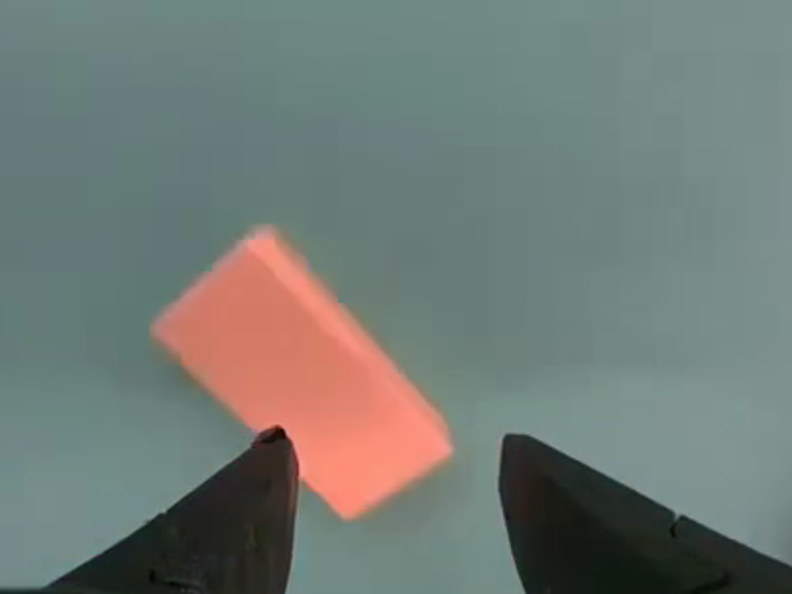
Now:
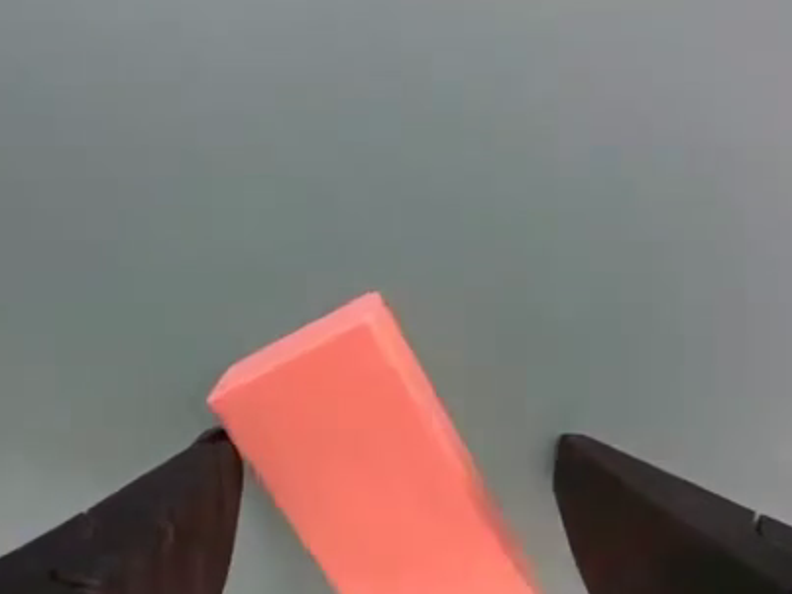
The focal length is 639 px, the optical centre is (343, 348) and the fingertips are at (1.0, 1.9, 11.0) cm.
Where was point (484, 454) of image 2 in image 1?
[384, 336]
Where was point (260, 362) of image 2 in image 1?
[186, 298]
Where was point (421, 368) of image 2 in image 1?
[318, 278]
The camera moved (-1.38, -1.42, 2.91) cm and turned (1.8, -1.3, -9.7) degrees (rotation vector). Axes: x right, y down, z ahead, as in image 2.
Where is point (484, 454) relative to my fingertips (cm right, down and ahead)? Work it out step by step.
In image 1: (384, 336)
Lens distortion: small
With the camera's turn undone = (384, 336) rotated by (-1.8, 1.3, 9.7) degrees = (398, 364)
Shift in y = 364 - 454 = -90 px
Pixels from centre = 364 - 348 = 16 px
Depth = (focal length * move down - pixels from centre * move ahead) / shift = (639 * (-1.42) - 16 * 2.91) / (-90) = (-907.38 - 46.56) / (-90) = -953.94 / (-90) = 10.6 cm
Right of the camera = (x - centre x) * depth / focal length = (484 - 343) * 10.6 / 639 = 2.3 cm
Down from the camera = (y - centre y) * depth / focal length = (454 - 348) * 10.6 / 639 = 1.8 cm
From the fingertips = (right, down, depth) - fingertips = (2.3, 1.8, 10.6) - (1.0, 1.9, 11.0) = (1.3, -0.1, -0.4) cm
Would closing now pinch that exact spot? yes
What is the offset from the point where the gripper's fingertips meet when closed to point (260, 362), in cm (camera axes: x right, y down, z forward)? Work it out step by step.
In image 1: (186, 298)
Lens distortion: small
With the camera's turn undone = (186, 298) rotated by (-1.8, 1.3, 9.7) degrees = (210, 294)
Shift in y = 294 - 362 = -68 px
Pixels from centre = 294 - 348 = -54 px
Depth = (focal length * move down - pixels from centre * move ahead) / shift = (639 * (-1.42) - (-54) * 2.91) / (-68) = (-907.38 - (-157.14)) / (-68) = -750.24 / (-68) = 11.0 cm
Right of the camera = (x - centre x) * depth / focal length = (260 - 343) * 11.0 / 639 = -1.4 cm
Down from the camera = (y - centre y) * depth / focal length = (362 - 348) * 11.0 / 639 = 0.2 cm
From the fingertips = (right, down, depth) - fingertips = (-1.4, 0.2, 11.0) - (1.0, 1.9, 11.0) = (-2.4, -1.7, 0.0) cm
Would closing now pinch that exact spot? maybe
